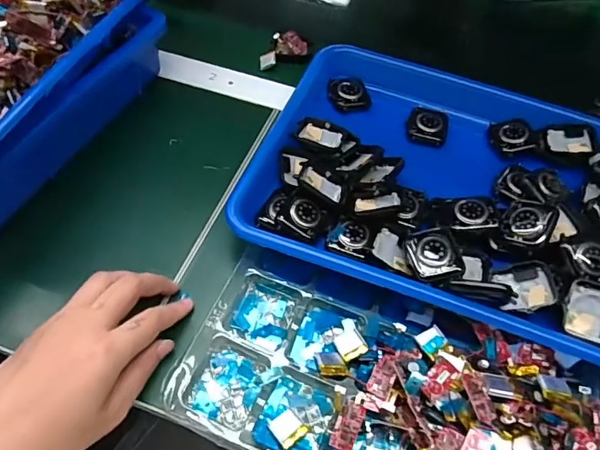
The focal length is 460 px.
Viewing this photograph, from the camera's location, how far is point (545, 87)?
1960mm

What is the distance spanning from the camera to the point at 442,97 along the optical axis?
0.464 meters

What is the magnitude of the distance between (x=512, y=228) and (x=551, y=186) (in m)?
0.063

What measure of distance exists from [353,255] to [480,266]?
9.7 cm

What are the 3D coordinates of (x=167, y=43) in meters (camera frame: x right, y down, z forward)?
(-0.461, -0.630, 1.611)

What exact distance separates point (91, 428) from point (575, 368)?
0.315 m

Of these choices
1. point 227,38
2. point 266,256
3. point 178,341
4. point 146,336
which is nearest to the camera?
point 146,336

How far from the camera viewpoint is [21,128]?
0.330 metres

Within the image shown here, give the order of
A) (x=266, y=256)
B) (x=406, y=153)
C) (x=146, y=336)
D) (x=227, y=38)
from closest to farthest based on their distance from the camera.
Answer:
(x=146, y=336) → (x=266, y=256) → (x=406, y=153) → (x=227, y=38)

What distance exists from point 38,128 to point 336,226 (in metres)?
0.239

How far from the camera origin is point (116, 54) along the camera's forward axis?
0.410m

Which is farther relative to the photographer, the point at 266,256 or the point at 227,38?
the point at 227,38

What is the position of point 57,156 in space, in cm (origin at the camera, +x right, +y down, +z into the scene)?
(-20.7, -5.9, 39.6)

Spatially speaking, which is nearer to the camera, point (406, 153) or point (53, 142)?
point (53, 142)

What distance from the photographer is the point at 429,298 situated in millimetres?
335

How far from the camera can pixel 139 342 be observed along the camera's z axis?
284 mm

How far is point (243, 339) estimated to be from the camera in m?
0.327

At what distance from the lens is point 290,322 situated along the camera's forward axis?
33.5 cm

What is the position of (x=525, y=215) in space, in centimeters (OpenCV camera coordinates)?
(17.3, -0.7, 35.7)

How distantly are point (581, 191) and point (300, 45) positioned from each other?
321 millimetres

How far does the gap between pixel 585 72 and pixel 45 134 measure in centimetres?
210.0

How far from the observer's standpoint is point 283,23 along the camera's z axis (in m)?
1.840

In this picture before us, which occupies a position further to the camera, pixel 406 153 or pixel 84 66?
pixel 406 153
